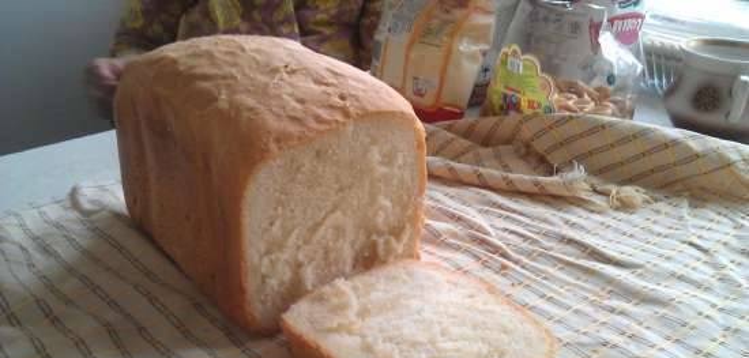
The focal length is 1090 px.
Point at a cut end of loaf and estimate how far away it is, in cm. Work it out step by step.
Pixel: (332, 213)
Endpoints: (248, 286), (417, 134)
Apparent size = √((417 - 248)² + (286 - 134)²) = 227 px
Physical size ≈ 13.6 cm
Distance = focal length × physical size / apparent size = 1090 × 13.6 / 227 = 65.3 cm
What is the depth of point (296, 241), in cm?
64.0
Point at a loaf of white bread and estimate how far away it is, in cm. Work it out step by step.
Pixel: (267, 169)
Endpoints: (115, 106), (420, 229)
Apparent size = √((420 - 115)² + (229 - 106)²) = 329 px
Physical size ≈ 19.6 cm
Distance = focal length × physical size / apparent size = 1090 × 19.6 / 329 = 64.9 cm
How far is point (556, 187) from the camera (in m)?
0.788
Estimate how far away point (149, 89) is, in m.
0.683
